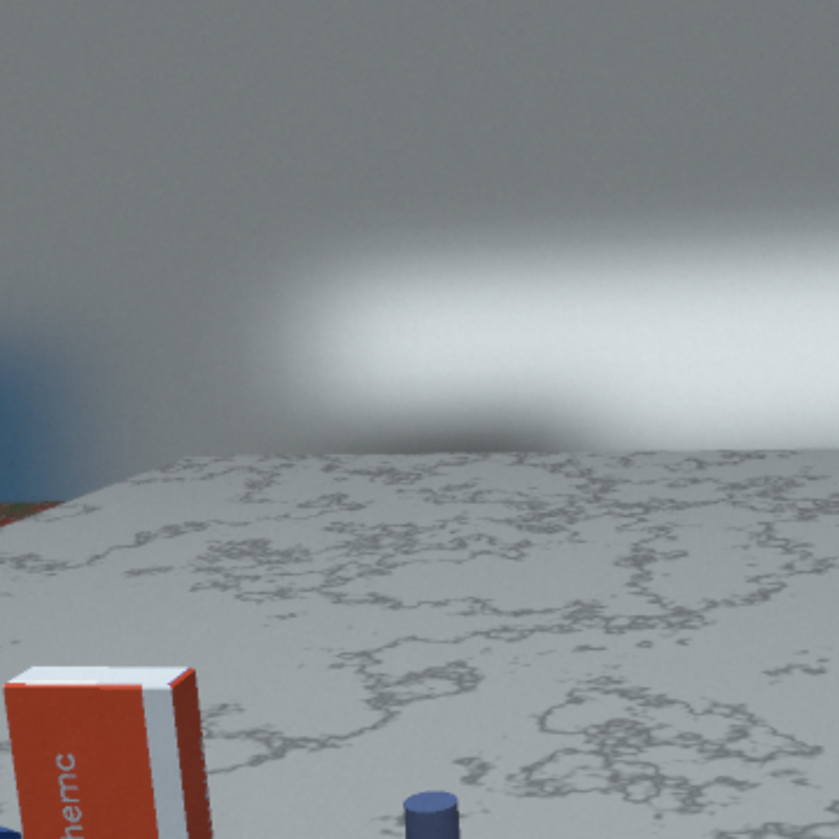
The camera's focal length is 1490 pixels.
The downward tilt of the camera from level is 8 degrees.
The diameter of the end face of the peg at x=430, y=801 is 1.5 centimetres.
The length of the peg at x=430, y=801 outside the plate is 3.0 centimetres.
